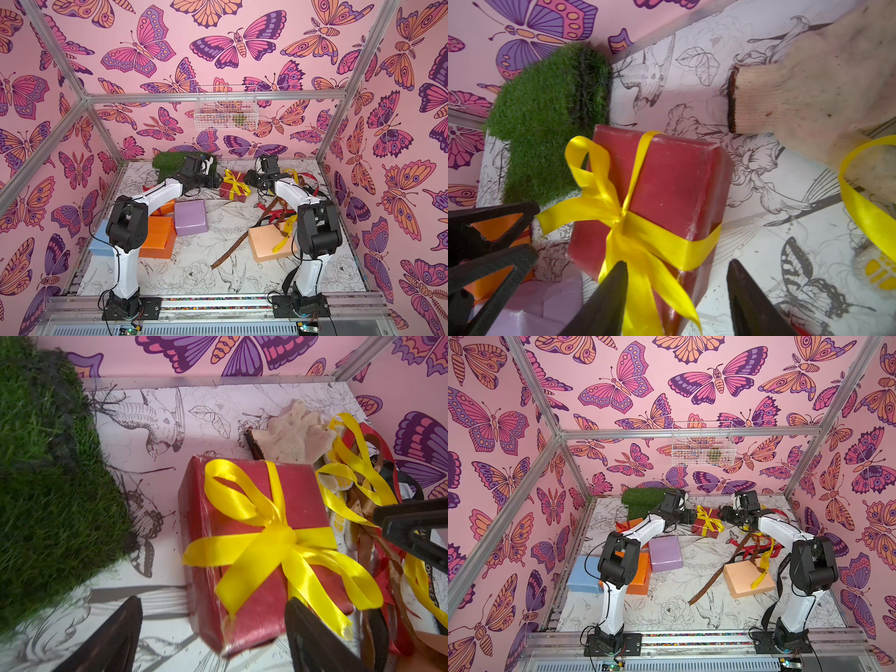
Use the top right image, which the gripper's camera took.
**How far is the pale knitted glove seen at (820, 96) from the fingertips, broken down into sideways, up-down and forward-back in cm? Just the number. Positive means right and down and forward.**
(12.0, -6.5, 10.5)

